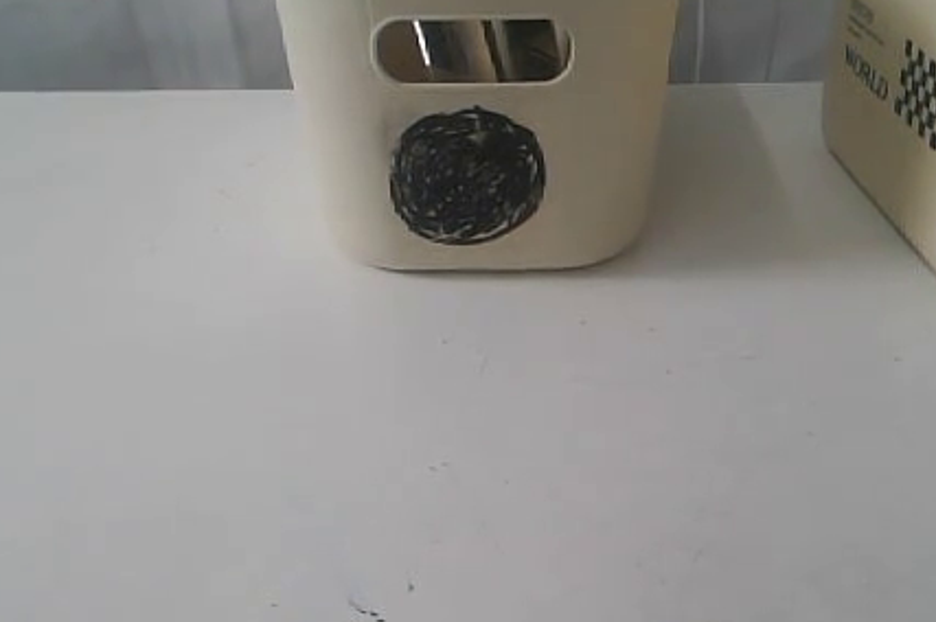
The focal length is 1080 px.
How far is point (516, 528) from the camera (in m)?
0.36
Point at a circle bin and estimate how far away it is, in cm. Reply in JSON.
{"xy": [527, 171], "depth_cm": 45.9}
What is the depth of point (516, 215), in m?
0.47
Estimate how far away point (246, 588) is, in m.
0.34
